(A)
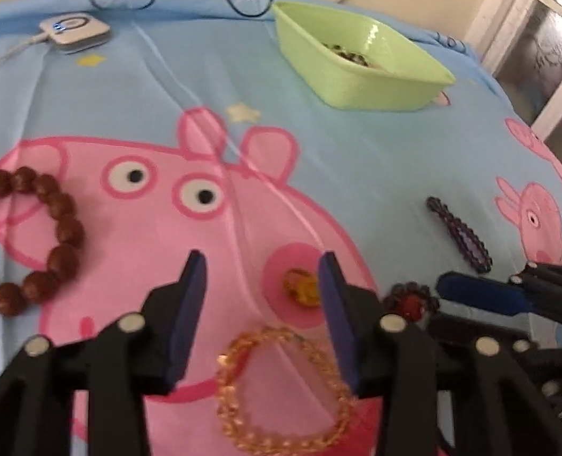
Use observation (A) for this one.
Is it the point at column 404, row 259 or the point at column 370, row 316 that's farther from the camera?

point at column 404, row 259

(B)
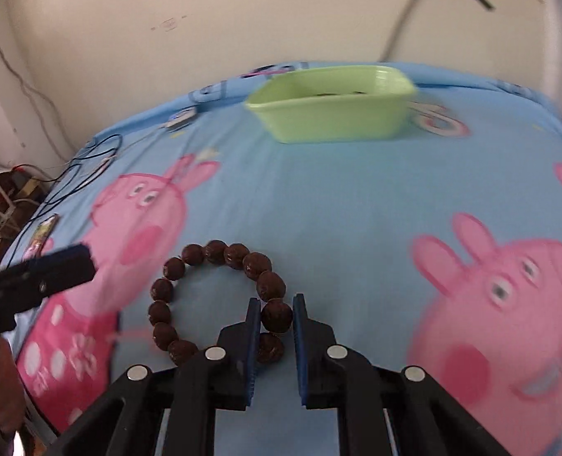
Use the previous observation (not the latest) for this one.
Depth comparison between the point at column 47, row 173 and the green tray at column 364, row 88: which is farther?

green tray at column 364, row 88

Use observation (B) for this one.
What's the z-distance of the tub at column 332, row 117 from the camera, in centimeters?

22.2

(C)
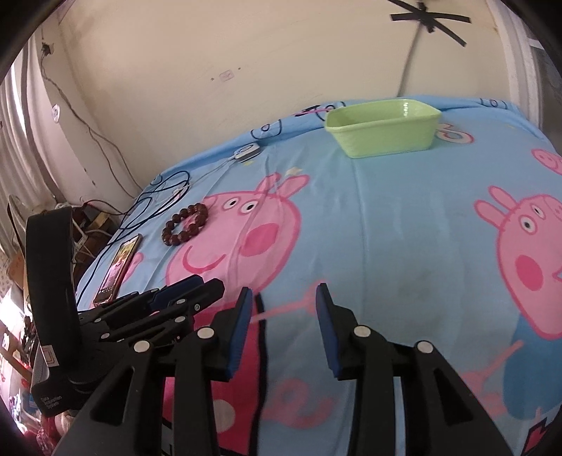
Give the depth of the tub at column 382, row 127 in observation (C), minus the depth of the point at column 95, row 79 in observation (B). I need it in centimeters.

-21.3

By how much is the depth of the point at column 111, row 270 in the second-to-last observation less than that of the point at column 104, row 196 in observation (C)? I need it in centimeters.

39.8

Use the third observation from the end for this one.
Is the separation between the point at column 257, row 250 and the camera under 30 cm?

yes

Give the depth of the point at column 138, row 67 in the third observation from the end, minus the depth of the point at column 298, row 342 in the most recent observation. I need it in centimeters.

10.8

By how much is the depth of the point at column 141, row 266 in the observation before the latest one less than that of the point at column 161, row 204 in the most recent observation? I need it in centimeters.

29.4

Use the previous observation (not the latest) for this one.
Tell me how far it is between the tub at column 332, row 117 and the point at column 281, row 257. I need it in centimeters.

14.7

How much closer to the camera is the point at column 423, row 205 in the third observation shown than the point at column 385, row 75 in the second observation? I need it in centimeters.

11.1

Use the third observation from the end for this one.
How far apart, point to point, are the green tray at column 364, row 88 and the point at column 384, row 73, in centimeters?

2.6

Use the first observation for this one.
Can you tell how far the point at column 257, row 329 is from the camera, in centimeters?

15.1

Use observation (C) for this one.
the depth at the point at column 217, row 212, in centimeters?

31.2

